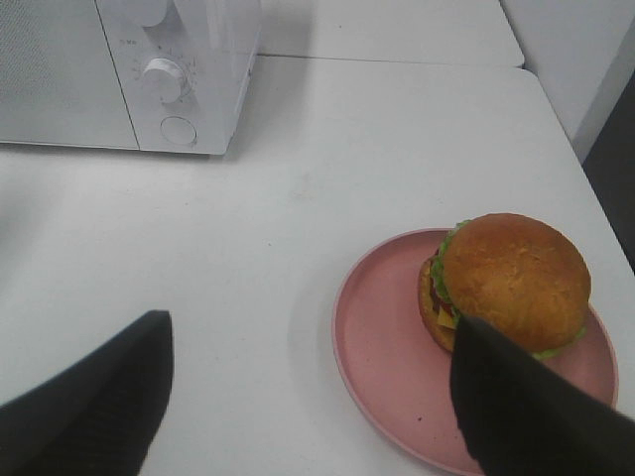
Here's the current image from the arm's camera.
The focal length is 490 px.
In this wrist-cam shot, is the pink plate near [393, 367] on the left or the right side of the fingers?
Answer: Right
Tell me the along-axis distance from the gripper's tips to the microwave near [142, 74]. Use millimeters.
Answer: 382 mm
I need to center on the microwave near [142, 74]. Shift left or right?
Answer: Left
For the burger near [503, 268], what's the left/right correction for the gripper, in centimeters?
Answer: Right: 12.6 cm
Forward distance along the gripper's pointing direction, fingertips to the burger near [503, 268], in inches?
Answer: 7.5 in
